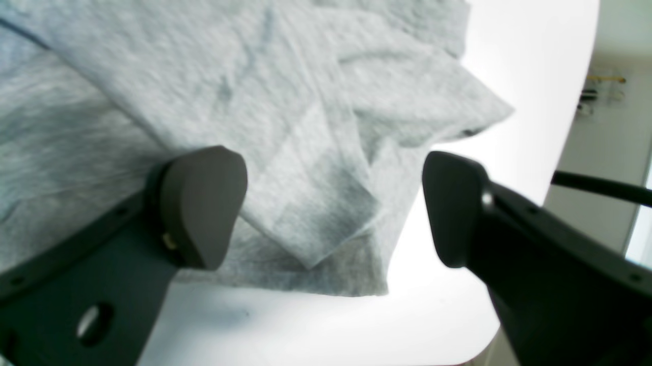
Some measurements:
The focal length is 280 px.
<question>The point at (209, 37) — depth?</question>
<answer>It's 12.4 cm away.</answer>
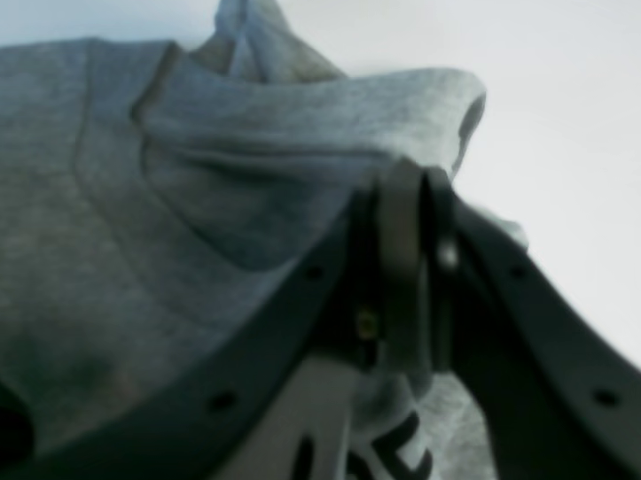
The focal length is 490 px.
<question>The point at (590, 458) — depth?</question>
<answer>It's 5.1 cm away.</answer>
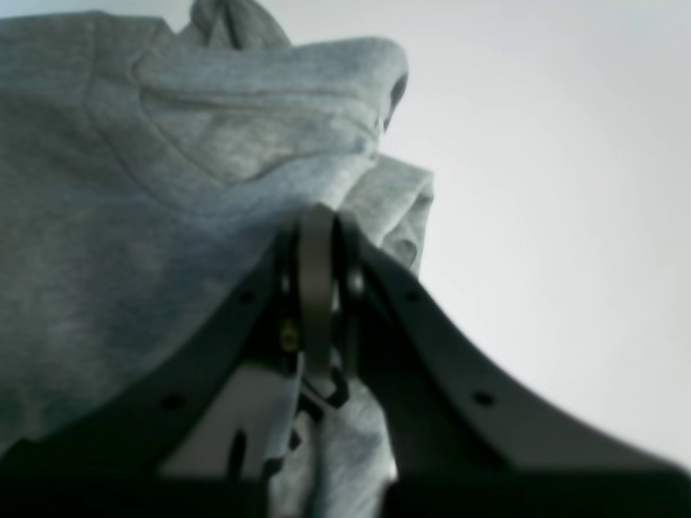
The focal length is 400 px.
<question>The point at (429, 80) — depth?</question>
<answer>It's 22.6 cm away.</answer>
